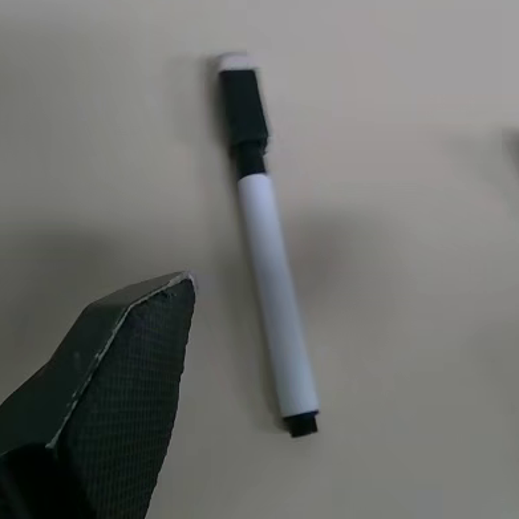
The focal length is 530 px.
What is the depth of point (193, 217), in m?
0.149
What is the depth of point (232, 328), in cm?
14.1
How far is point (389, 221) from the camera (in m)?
0.164
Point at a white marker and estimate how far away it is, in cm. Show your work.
Pixel: (239, 77)
Endpoints: (233, 53), (303, 434)
Size in pixels = sqrt((303 - 233)^2 + (434 - 53)^2) = 387 px
True size ≈ 11.7 cm
Distance from the camera = focal length * true size / size in pixels = 530 * 11.7 / 387 = 16.0 cm
